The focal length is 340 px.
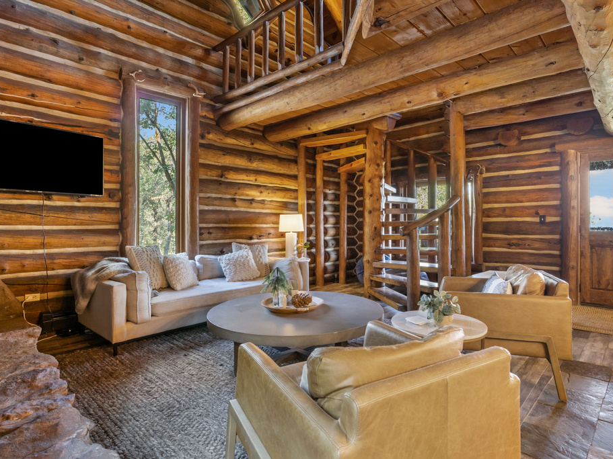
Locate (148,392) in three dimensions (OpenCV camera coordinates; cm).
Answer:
(-110, 113, 244)

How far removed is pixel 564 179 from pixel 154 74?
235 inches

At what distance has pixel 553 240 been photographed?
5200mm

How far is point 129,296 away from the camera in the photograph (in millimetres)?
3212

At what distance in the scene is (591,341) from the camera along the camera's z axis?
3.30 meters

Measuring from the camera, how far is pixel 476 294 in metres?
2.59

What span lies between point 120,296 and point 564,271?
5.85 m

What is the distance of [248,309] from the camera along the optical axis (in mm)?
2896

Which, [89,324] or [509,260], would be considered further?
[509,260]

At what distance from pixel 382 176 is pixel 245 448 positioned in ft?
14.3

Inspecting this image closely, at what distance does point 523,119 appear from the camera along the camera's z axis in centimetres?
486

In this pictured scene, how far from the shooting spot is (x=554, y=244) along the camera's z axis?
17.0ft

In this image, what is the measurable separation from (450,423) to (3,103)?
15.3 ft

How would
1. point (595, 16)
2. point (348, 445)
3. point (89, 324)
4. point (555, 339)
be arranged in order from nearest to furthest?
point (348, 445)
point (595, 16)
point (555, 339)
point (89, 324)

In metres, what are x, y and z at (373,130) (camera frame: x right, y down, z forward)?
(0.99, -1.47, 5.08)

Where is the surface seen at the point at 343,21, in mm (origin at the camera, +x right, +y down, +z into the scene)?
(368, -2043, 3376)

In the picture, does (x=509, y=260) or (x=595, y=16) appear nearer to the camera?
(x=595, y=16)

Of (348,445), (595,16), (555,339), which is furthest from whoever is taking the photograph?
(555,339)

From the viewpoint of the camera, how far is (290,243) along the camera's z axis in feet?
18.1

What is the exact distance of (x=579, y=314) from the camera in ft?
14.1

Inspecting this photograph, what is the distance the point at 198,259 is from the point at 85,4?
3.17 meters

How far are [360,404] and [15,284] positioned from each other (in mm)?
4117

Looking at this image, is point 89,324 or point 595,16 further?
point 89,324
